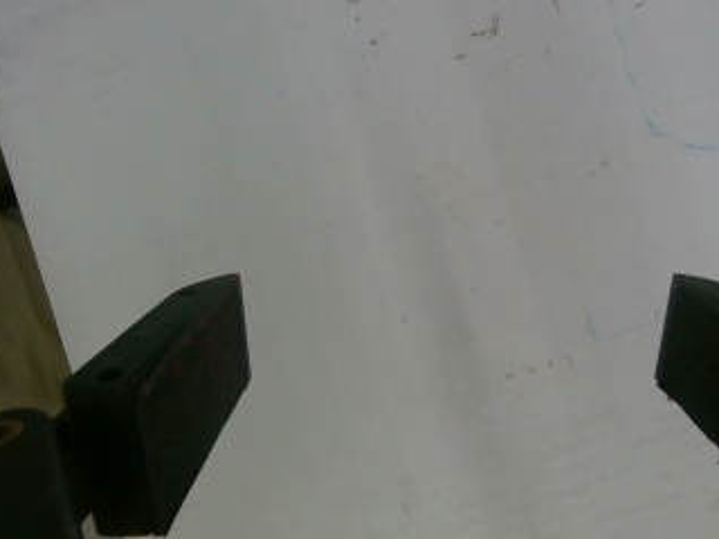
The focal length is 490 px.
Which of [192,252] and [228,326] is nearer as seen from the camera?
[228,326]

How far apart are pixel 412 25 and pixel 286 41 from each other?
0.06 m

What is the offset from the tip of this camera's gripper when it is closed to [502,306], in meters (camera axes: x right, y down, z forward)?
(0.050, 0.012, 0.121)

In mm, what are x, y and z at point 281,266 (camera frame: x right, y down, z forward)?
(-37, -2, 242)

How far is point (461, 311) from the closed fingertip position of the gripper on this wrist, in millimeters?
128

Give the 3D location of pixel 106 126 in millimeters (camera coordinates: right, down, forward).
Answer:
(-121, -69, 248)

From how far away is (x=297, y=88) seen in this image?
237mm

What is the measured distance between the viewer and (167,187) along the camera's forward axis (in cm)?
24.6

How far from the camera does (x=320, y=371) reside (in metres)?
0.24

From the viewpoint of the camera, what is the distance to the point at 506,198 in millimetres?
230

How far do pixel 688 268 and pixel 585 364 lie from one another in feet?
0.23

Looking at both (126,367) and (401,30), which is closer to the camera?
(126,367)

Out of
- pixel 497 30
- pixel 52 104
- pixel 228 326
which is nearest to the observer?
pixel 228 326

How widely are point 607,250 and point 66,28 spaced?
0.28 m

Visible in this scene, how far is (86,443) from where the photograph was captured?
6.4 centimetres

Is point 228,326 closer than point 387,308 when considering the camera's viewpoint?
Yes

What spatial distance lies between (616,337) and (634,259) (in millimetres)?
39

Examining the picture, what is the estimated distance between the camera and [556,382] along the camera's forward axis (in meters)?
0.23

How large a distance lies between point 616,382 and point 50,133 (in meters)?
0.30

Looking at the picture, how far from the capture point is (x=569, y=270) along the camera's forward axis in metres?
0.23

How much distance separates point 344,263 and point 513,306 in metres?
0.08

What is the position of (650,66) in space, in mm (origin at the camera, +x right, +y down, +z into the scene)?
(139, -97, 220)

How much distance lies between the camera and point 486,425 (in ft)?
0.77

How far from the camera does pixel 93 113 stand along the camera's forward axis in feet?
0.81

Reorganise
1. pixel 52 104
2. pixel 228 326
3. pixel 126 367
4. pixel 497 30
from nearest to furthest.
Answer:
pixel 126 367 → pixel 228 326 → pixel 497 30 → pixel 52 104

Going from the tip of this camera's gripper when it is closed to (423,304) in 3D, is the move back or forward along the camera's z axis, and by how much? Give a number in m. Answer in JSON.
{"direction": "forward", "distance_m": 0.125}

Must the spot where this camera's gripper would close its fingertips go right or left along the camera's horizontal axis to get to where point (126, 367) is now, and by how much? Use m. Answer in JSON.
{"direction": "left", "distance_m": 0.050}
